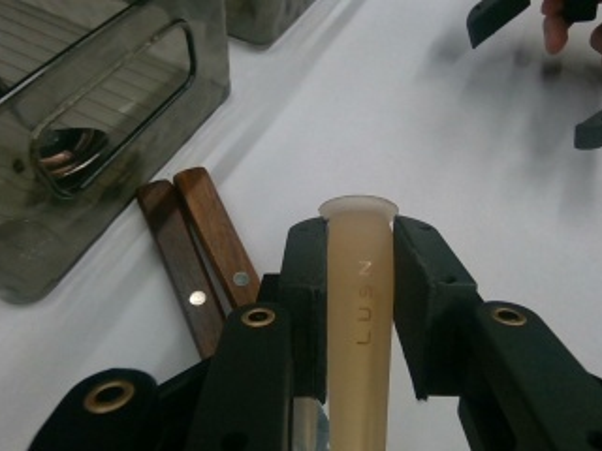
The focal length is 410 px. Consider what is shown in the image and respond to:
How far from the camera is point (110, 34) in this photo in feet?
0.449

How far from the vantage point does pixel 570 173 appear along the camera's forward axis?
22.7cm

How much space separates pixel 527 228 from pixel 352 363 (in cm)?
15.8

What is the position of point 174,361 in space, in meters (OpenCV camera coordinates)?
(-0.047, 0.051, 0.155)

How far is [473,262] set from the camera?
0.190 metres

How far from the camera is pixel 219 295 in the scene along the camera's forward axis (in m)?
0.163

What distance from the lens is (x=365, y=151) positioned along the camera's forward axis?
0.222m

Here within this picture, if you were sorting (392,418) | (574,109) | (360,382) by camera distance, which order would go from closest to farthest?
(360,382) → (392,418) → (574,109)

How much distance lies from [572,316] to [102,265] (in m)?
0.207

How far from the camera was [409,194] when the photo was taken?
0.683 feet

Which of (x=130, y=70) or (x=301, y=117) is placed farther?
(x=301, y=117)

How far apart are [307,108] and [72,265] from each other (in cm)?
14.4

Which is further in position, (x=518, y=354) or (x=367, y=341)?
(x=367, y=341)

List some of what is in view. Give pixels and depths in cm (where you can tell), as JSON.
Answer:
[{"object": "white table", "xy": [488, 188], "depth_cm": 21.5}, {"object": "smoky see-through bin", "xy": [46, 188]}]

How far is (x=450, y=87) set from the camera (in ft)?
0.850

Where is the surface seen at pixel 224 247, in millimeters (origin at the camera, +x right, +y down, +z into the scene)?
(-31, 9, 170)

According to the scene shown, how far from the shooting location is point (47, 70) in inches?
4.81

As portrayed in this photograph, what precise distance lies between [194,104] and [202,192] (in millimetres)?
49
